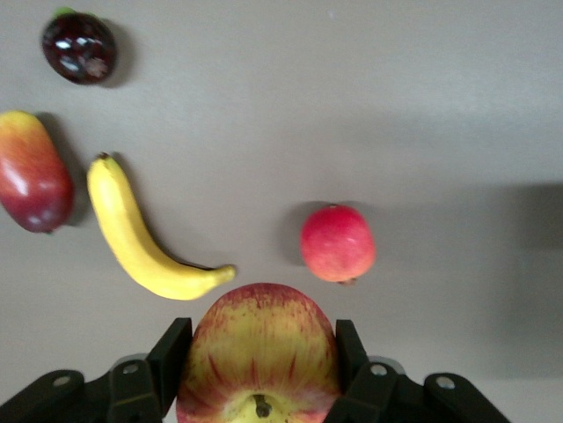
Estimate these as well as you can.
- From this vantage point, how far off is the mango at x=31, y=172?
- 12.7in
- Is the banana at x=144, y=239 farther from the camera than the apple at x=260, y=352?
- yes
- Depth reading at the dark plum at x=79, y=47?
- 11.5in
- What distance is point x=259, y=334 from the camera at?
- 5.0in
